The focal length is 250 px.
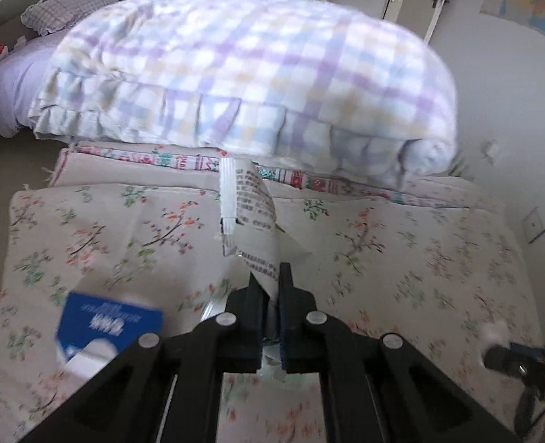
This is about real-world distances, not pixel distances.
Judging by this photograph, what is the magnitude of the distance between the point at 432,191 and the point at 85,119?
55.4 centimetres

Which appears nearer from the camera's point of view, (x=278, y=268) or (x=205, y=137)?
(x=278, y=268)

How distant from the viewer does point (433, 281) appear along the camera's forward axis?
242 mm

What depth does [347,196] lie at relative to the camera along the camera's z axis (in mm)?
295

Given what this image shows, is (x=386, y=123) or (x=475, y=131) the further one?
(x=475, y=131)

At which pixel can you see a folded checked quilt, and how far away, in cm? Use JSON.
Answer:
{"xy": [248, 76], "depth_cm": 22.0}

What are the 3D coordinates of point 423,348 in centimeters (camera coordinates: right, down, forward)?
(15.0, 13.0, 19.1)

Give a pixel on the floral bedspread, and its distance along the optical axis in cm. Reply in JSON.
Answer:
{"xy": [422, 262], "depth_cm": 25.4}

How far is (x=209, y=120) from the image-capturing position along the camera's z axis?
231 mm

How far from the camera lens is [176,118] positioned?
0.240m

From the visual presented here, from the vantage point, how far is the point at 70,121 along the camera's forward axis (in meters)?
0.265

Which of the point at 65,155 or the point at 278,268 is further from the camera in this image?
the point at 65,155

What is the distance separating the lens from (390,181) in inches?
11.48

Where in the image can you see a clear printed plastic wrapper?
(254,205)

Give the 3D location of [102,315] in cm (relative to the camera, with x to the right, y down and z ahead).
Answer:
(-12.8, 7.3, 14.6)

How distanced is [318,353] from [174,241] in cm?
18.5

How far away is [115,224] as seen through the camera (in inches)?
8.39

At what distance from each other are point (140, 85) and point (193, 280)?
23.2 cm

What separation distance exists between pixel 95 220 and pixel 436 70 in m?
0.414

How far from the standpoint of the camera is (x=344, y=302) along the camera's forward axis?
21.6 centimetres
